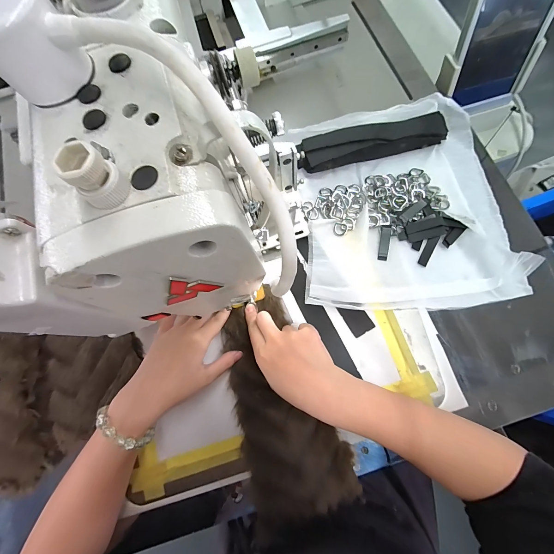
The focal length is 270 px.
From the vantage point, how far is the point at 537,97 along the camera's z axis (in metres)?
1.469

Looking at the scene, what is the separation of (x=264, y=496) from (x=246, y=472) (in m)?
0.031

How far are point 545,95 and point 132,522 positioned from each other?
2.393m

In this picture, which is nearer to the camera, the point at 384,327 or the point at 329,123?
the point at 384,327

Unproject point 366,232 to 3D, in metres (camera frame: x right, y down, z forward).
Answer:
(0.124, -0.062, 0.370)

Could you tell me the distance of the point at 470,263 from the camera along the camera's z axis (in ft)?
1.160

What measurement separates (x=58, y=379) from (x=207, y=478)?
0.222m

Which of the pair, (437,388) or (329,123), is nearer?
(437,388)

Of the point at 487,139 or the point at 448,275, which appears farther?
the point at 487,139

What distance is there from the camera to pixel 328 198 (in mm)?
392

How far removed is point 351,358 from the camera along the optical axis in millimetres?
340

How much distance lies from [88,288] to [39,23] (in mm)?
115

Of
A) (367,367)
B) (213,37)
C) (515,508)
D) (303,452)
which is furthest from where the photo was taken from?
(213,37)

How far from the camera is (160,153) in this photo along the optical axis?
0.124 metres

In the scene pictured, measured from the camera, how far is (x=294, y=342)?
29.0cm

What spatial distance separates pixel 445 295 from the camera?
347 millimetres

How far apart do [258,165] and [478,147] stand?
44.5 cm

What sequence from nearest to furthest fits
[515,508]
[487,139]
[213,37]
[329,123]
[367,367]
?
[515,508] → [367,367] → [329,123] → [213,37] → [487,139]

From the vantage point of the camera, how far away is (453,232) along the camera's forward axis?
0.364 m

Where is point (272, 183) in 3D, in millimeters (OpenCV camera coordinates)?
(-2, -42, 120)

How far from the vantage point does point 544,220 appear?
633 mm

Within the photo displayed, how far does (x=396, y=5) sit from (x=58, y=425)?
3.457 feet

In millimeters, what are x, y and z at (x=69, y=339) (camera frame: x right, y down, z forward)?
(-268, 81, 344)
